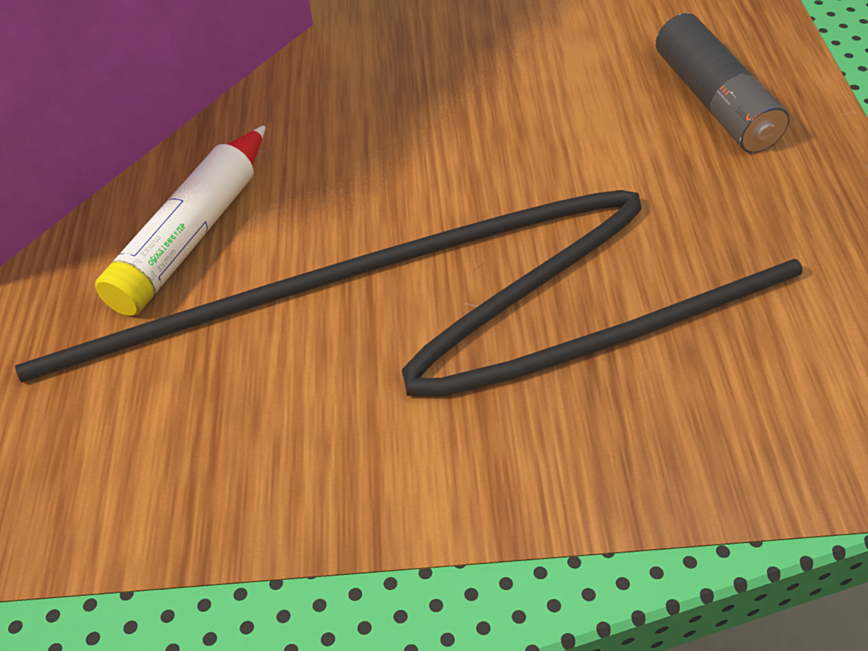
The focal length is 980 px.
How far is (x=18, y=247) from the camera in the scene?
363mm

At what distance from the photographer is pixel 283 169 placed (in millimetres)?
388

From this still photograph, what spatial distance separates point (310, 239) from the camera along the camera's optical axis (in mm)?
362

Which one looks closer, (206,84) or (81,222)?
(81,222)

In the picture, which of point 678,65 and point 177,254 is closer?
point 177,254

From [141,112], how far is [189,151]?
24 millimetres

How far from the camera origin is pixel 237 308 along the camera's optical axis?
1.104 feet

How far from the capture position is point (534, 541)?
10.98 inches

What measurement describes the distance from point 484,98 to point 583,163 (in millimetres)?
57

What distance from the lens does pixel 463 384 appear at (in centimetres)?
31.0

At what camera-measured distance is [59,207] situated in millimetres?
372

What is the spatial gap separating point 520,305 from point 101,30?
0.594 feet

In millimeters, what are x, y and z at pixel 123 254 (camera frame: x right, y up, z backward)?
(-107, 24, -337)

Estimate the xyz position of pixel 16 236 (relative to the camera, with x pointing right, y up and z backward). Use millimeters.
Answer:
(-154, 33, -360)

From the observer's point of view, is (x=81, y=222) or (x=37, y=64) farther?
(x=81, y=222)

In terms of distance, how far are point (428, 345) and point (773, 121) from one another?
165 mm

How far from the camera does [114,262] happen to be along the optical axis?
0.33 meters
